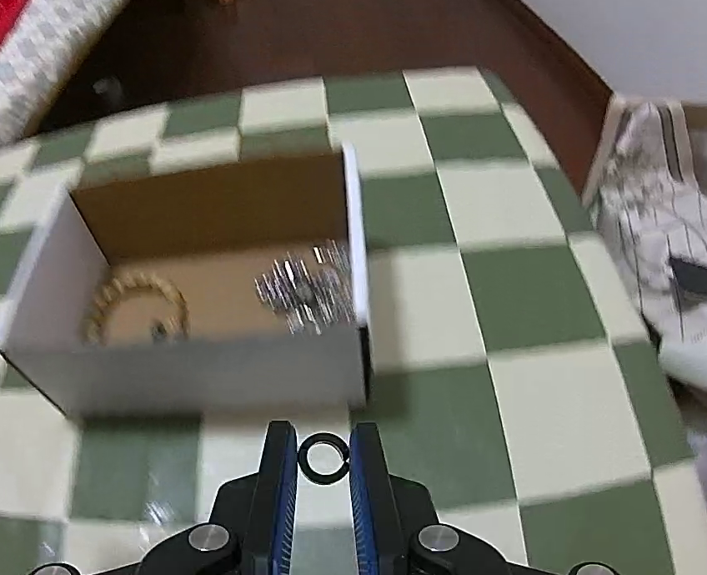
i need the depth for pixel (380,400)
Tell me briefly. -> Maybe 256 millimetres.
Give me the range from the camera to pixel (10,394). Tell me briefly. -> Maybe 266 millimetres.
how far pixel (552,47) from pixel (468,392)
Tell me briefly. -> 1495 millimetres
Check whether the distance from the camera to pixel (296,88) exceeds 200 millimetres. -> yep
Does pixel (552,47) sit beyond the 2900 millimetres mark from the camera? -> nope
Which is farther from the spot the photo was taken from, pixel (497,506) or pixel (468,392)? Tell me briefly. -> pixel (468,392)
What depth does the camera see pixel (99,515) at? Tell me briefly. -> Looks like 219 millimetres.
